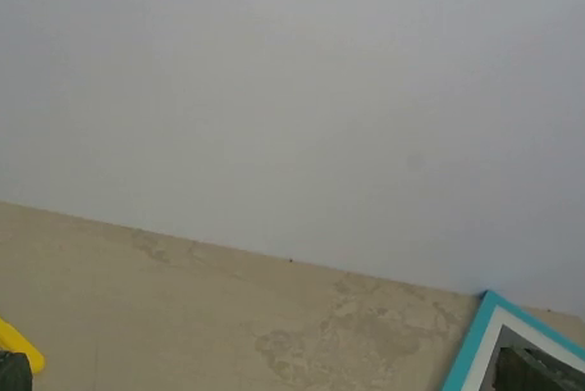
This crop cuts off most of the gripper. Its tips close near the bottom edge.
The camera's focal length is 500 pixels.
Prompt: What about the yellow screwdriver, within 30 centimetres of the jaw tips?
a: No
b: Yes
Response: a

